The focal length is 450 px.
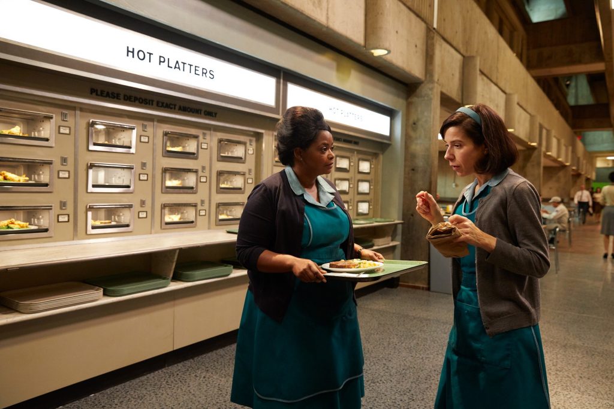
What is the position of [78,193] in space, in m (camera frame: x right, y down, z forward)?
(-1.80, -0.09, 3.56)

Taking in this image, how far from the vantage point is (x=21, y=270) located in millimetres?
3180

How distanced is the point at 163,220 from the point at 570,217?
1485cm

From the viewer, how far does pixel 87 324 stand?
10.6 ft

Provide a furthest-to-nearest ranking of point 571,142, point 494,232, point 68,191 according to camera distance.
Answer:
point 571,142 > point 68,191 > point 494,232

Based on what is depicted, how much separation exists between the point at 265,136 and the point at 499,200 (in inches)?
147

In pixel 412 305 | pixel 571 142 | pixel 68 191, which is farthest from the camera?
pixel 571 142

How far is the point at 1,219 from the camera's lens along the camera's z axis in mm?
3166

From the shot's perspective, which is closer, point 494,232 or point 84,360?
point 494,232

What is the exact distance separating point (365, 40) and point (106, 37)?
339 centimetres

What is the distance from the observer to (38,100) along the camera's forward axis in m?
3.29

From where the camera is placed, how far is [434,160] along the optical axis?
7.32m

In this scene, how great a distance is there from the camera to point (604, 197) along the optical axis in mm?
10367

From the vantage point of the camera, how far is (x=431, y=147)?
721cm

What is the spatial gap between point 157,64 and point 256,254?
8.69 ft

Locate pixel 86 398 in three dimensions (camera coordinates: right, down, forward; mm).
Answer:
(-1591, 1403, 3266)

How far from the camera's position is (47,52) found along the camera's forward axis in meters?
3.08

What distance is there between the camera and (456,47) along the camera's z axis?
8.09 m

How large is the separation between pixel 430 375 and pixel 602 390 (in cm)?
137

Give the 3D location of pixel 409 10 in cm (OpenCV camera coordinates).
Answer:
(149, -283, 658)

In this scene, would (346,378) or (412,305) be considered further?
(412,305)

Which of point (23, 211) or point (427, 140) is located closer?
point (23, 211)

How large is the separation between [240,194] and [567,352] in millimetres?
3761
